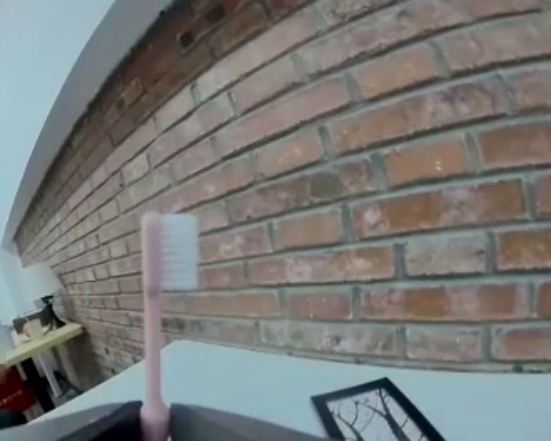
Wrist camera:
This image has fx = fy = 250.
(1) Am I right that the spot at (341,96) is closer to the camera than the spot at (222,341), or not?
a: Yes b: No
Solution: a: Yes
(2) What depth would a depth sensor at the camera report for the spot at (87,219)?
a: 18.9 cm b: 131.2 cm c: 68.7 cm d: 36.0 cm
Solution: c: 68.7 cm
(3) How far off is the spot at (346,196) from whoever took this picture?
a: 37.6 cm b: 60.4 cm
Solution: a: 37.6 cm
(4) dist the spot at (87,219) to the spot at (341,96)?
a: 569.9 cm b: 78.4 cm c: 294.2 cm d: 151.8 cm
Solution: b: 78.4 cm
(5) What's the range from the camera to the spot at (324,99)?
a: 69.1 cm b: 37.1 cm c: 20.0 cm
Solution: b: 37.1 cm
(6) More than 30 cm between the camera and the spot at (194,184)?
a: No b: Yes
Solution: b: Yes
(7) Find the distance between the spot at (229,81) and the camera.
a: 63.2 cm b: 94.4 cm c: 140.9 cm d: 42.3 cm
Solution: d: 42.3 cm
